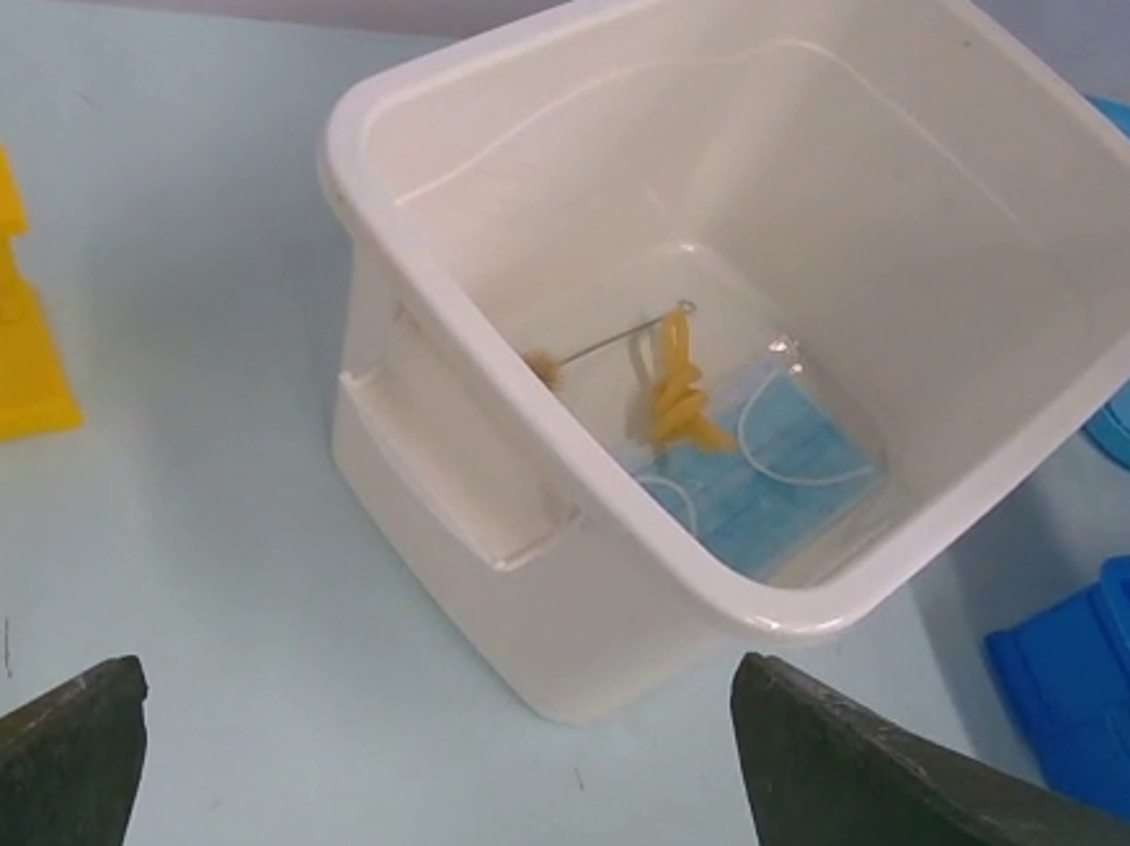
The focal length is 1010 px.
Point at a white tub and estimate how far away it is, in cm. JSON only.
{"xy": [783, 135], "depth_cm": 52.5}
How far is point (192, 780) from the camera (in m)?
0.394
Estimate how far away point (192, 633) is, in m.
0.420
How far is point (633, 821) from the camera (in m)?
0.430
